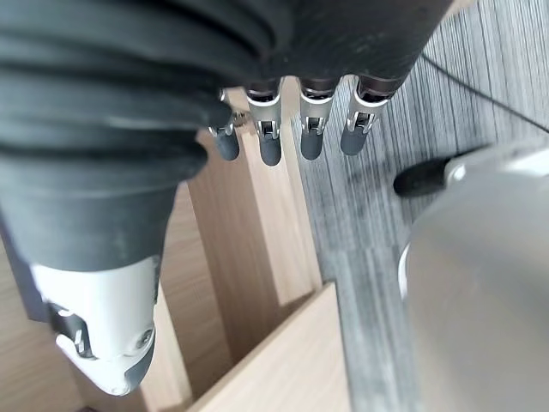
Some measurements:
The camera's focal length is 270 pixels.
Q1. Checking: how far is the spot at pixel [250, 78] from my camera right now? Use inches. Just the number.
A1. 2.6

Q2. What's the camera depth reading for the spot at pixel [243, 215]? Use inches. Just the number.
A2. 28.4

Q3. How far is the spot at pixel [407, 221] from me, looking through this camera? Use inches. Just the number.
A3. 23.5

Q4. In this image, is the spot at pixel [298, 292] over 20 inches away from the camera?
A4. Yep

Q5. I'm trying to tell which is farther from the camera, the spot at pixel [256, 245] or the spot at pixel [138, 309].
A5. spot at pixel [256, 245]

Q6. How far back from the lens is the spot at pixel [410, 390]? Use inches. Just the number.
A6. 25.8

